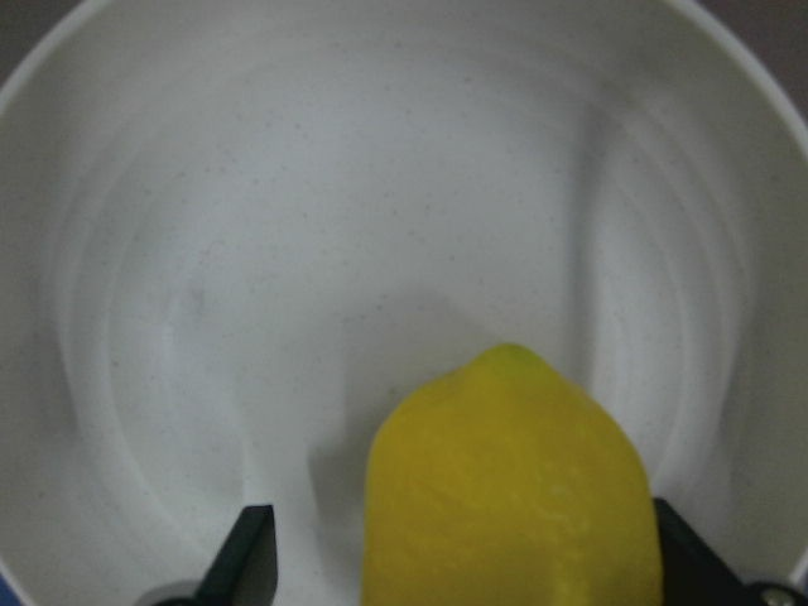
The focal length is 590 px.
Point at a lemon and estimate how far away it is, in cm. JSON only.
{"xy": [510, 494], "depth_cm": 9.6}
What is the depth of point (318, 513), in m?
0.159
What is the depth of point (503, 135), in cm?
13.2
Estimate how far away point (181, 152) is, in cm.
13.3
